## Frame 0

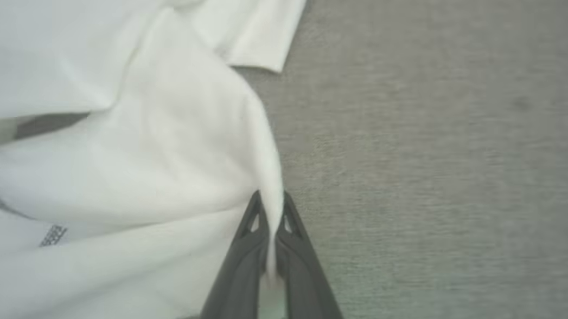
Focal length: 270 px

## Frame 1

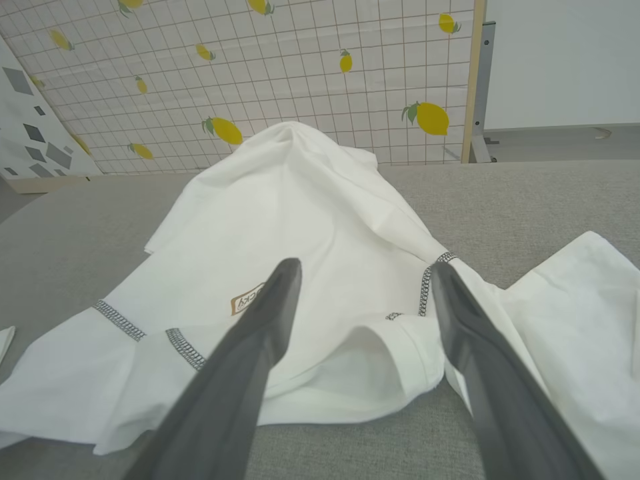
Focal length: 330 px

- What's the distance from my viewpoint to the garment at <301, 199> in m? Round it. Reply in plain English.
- 0.33 m or so.
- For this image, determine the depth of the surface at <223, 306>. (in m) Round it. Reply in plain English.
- That's 0.28 m.
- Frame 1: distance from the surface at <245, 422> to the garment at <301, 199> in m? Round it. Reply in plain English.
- Looks like 0.27 m.
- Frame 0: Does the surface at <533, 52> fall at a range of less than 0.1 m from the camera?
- no
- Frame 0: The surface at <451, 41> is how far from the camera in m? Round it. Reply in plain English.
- About 0.16 m.
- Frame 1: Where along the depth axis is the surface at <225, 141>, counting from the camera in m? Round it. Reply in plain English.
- Somewhere near 1.03 m.
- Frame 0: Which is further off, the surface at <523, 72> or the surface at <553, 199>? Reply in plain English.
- I think the surface at <523, 72>.
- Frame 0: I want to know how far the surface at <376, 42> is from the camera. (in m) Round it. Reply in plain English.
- Estimated at 0.16 m.
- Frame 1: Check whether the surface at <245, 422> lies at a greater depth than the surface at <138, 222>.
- no
